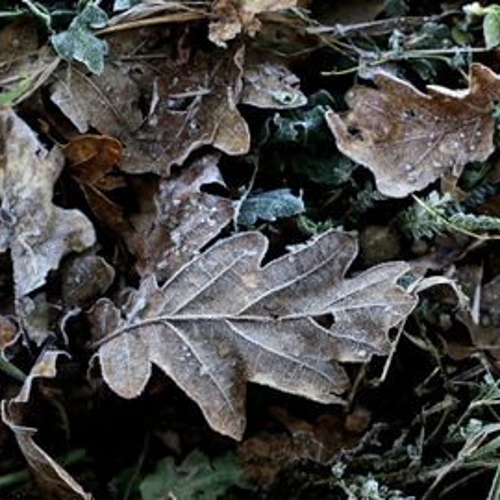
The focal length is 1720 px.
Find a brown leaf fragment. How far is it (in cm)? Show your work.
Position in the image: (250, 325)
Endpoints: (95, 358), (413, 299)
Span in pixels = √((413 − 95)² + (358 − 299)²) = 323 px
Physical span ≈ 10.2 cm
Depth = focal length × physical span / span in pixels = 1720 × 10.2 / 323 = 54.3 cm
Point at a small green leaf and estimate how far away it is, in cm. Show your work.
Position in the image: (267, 206)
Endpoints: (236, 213), (300, 199)
Span in pixels = √((300 − 236)² + (213 − 199)²) = 66 px
Physical span ≈ 2.1 cm
Depth = focal length × physical span / span in pixels = 1720 × 2.1 / 66 = 54.7 cm
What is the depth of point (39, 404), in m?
0.552
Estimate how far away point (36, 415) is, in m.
0.554
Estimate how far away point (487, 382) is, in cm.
54.5
